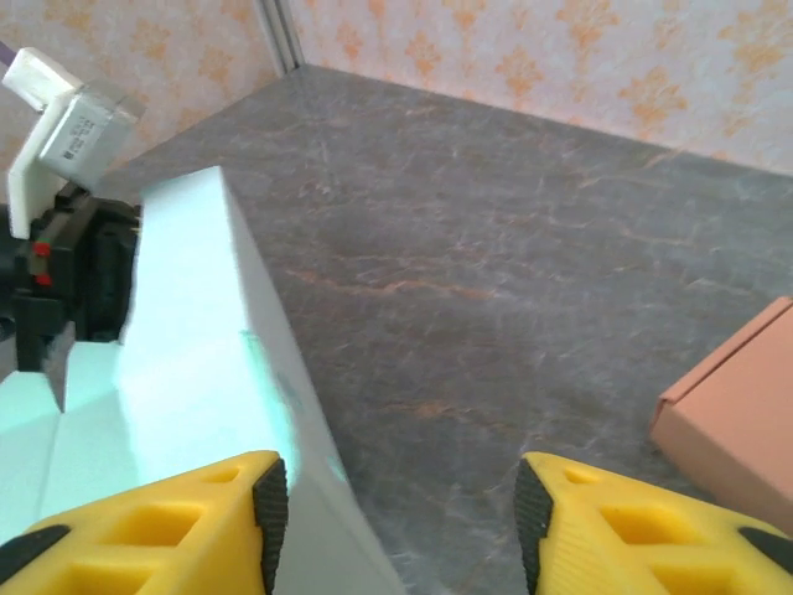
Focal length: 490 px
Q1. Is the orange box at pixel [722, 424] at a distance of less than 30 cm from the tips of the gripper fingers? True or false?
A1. True

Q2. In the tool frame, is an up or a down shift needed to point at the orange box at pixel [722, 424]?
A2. Down

